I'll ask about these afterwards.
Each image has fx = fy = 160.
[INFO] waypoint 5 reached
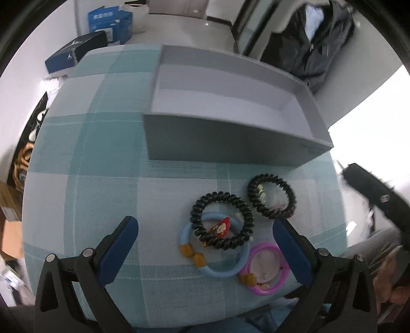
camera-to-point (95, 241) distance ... 9.3 cm
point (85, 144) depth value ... 11.4 cm
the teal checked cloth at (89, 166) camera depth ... 11.0 cm
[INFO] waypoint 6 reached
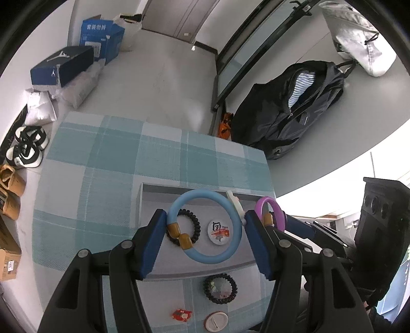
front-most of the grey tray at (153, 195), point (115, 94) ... the grey tray at (153, 195)
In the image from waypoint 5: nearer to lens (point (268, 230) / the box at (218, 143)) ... the box at (218, 143)
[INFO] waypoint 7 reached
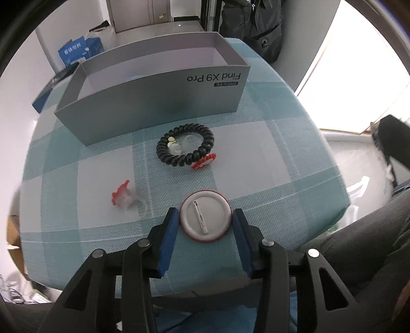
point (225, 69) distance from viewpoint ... 10.8 cm
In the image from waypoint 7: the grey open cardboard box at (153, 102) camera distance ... 12.4 cm
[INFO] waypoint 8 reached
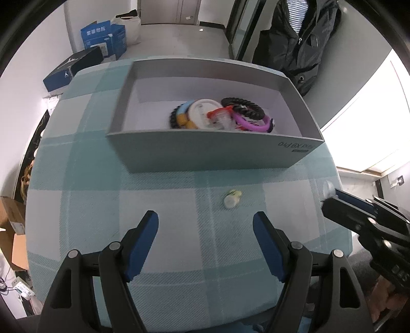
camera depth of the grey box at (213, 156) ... 12.7 cm
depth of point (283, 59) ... 32.2 cm
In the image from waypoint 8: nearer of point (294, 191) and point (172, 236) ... point (172, 236)
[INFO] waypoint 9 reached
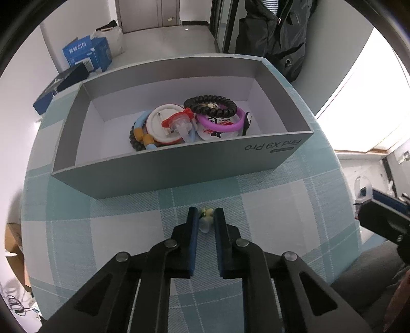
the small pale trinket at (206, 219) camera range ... 11.6 cm
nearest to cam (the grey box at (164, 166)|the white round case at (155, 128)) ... the grey box
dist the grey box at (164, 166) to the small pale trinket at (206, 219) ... 5.2 cm
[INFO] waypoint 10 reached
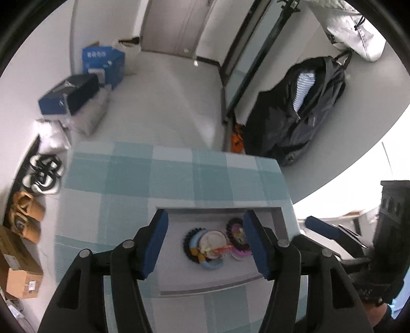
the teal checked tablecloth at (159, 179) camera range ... 24.5 cm
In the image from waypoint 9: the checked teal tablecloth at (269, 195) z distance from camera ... 13.7 cm
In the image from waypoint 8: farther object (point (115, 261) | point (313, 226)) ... point (313, 226)
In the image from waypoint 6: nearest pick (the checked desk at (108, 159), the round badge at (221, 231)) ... the checked desk
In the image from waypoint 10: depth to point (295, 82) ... 27.4 cm
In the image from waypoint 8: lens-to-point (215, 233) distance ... 13.3 cm
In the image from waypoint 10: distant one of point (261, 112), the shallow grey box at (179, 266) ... point (261, 112)
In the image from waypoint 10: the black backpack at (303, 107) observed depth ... 36.0 cm
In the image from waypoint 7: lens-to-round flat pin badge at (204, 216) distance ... 11.9 cm
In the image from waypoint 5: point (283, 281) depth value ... 10.9 cm
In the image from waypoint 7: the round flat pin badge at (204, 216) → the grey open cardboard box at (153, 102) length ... 10.6 cm
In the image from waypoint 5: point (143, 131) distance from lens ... 13.3 cm
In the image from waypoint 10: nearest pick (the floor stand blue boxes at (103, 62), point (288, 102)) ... point (288, 102)
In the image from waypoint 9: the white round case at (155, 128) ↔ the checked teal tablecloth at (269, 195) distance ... 12.1 cm
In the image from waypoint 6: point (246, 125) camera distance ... 51.2 cm
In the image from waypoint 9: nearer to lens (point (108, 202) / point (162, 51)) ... point (108, 202)
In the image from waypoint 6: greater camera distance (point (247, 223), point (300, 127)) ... point (300, 127)
